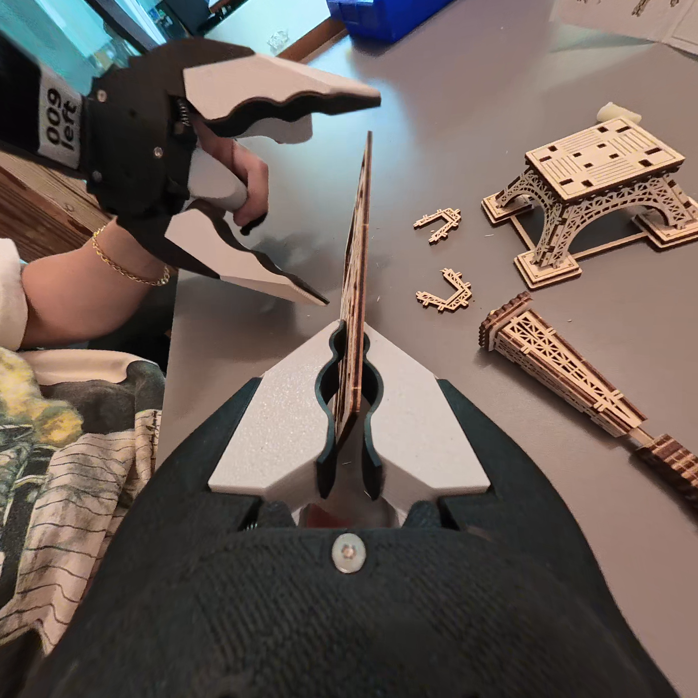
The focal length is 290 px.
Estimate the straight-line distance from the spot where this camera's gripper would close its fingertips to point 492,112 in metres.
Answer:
0.251

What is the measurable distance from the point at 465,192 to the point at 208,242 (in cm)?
18.7

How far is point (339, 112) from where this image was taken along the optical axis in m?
0.153

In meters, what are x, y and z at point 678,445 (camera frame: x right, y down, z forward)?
(0.116, 0.034, 0.104)

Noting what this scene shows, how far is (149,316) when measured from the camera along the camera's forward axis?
394 millimetres

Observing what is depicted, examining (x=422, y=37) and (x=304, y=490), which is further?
(x=422, y=37)

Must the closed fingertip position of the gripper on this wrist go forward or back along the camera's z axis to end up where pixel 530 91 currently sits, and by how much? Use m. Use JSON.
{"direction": "forward", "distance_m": 0.096}

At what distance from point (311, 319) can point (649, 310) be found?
0.190 meters

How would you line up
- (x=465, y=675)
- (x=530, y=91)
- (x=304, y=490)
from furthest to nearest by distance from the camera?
(x=530, y=91), (x=304, y=490), (x=465, y=675)

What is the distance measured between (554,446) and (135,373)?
0.366 m

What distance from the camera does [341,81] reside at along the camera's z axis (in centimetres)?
14.5

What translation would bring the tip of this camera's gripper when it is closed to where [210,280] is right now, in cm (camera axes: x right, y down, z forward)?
(-14.7, -5.8, 15.7)

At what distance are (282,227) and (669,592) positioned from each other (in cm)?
34.1

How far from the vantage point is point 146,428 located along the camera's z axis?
26.6cm

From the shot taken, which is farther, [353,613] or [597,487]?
[597,487]

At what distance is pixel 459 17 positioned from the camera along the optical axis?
14.76 inches

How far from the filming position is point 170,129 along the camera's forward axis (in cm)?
15.9

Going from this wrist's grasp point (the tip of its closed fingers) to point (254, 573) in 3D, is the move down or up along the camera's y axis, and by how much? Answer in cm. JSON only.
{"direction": "down", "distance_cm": 5.1}

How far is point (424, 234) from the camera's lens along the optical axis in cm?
22.0

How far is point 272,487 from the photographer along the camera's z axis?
0.064m

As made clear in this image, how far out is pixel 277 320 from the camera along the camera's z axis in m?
0.238

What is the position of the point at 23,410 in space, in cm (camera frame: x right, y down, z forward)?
(-25.9, 4.9, 23.3)

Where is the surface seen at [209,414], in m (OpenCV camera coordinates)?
(-0.104, 0.049, 0.218)

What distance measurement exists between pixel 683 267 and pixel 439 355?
12.0cm

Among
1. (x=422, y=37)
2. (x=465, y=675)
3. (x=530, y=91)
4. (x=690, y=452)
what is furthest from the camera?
(x=422, y=37)

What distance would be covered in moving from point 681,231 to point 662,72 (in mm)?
155

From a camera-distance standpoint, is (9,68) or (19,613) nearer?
(9,68)
